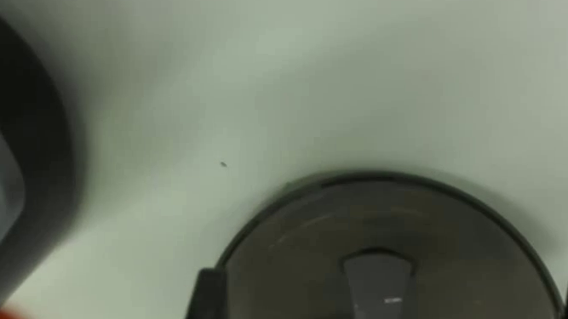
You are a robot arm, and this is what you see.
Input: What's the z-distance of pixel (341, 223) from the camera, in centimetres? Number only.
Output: 19.3
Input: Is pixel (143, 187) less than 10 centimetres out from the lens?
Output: no
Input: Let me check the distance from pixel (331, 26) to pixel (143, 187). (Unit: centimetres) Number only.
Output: 7.9
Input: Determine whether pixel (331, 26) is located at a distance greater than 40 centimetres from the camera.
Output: no
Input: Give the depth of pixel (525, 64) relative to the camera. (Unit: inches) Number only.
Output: 7.0
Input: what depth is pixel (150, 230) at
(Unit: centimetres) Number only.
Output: 20.9
